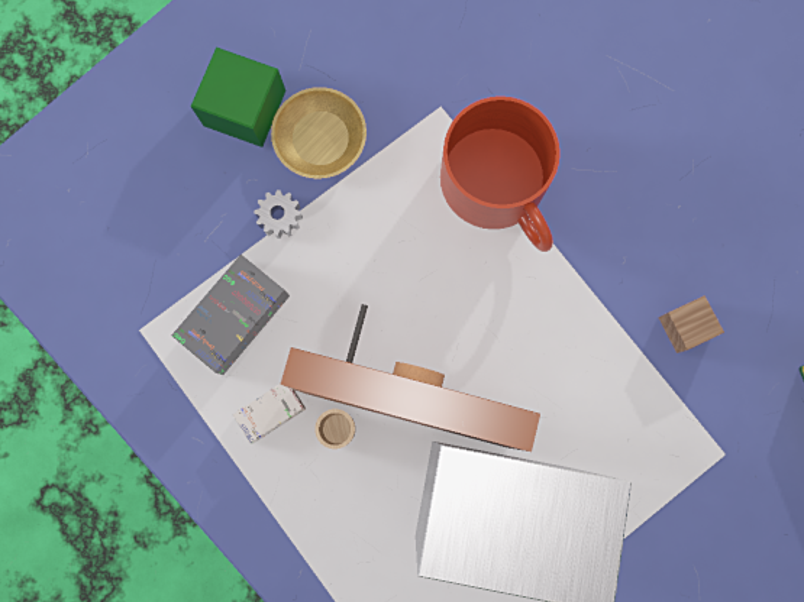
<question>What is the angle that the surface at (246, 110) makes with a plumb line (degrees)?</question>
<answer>90 deg</answer>
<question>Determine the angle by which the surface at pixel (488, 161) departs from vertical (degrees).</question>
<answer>90 deg</answer>
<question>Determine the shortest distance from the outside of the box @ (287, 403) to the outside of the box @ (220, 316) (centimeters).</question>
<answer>3 centimetres</answer>
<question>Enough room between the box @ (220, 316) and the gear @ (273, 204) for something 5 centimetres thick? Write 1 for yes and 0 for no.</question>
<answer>0</answer>
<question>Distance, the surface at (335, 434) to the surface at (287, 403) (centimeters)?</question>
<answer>5 centimetres</answer>
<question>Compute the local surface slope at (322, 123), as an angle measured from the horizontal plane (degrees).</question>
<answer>0 deg</answer>
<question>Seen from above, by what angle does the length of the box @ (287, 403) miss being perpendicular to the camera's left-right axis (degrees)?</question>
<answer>60 deg</answer>
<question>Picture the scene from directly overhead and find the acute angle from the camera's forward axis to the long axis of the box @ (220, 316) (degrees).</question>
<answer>42 deg</answer>
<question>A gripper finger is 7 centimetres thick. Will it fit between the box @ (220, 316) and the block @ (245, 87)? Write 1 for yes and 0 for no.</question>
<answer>1</answer>
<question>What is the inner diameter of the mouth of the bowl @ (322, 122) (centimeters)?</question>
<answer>7 centimetres</answer>
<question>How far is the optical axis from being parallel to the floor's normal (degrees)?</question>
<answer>8 deg</answer>
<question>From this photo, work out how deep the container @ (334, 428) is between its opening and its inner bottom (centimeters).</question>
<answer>3 centimetres</answer>
